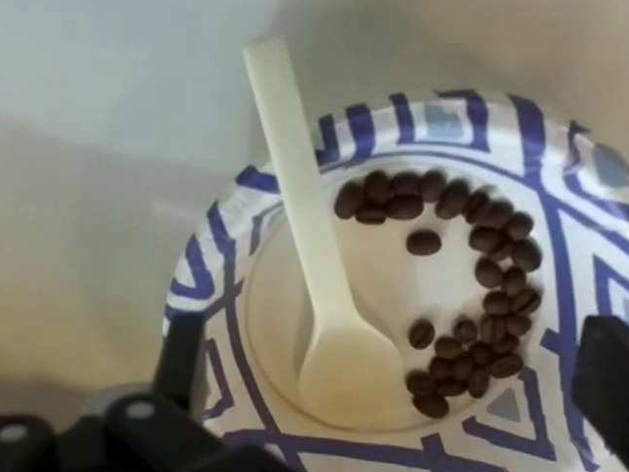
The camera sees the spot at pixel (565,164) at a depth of 198 millimetres.
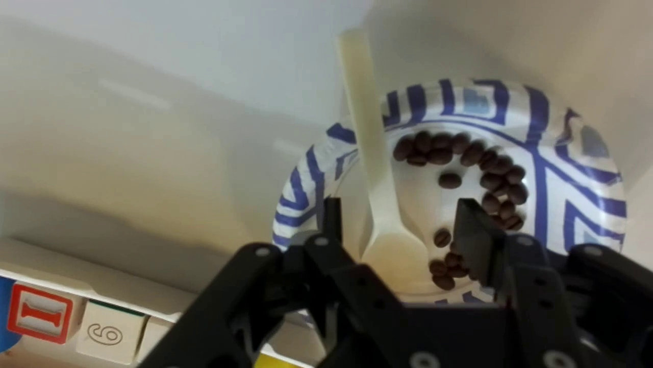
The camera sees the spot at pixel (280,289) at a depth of 114 millimetres.
